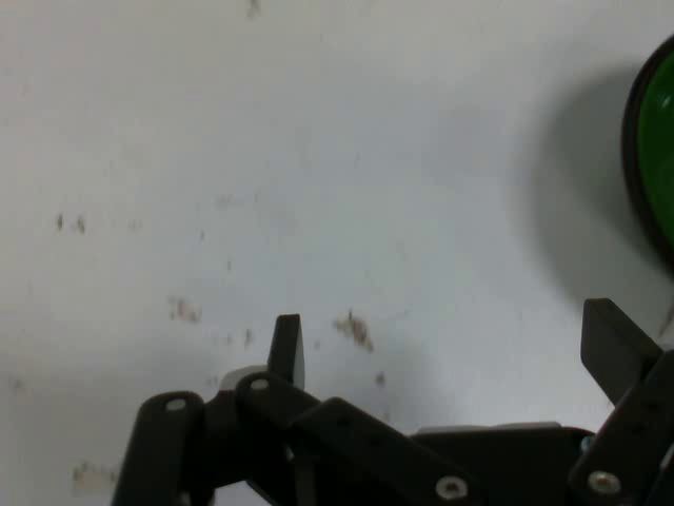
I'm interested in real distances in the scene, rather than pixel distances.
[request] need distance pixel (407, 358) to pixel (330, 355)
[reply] approximately 3.3 centimeters
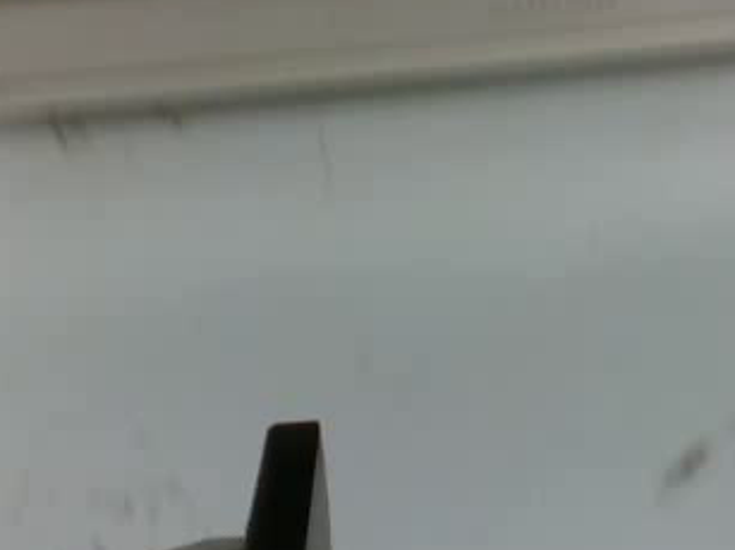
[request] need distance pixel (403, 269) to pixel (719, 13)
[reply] approximately 14.6 centimeters
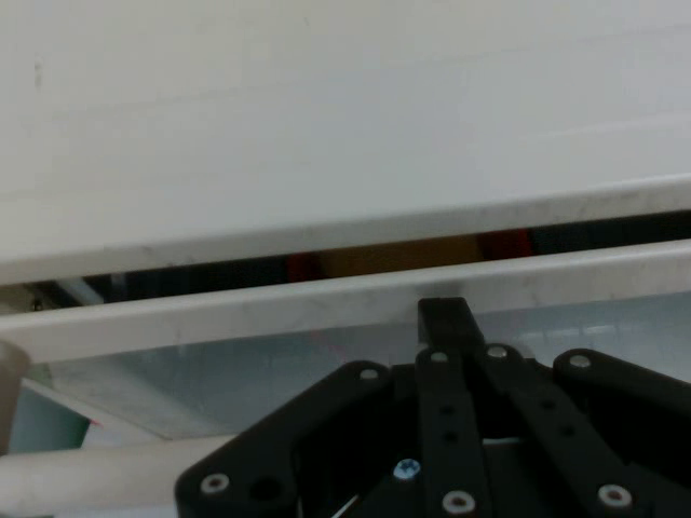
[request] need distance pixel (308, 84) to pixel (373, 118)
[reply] approximately 2.5 centimeters
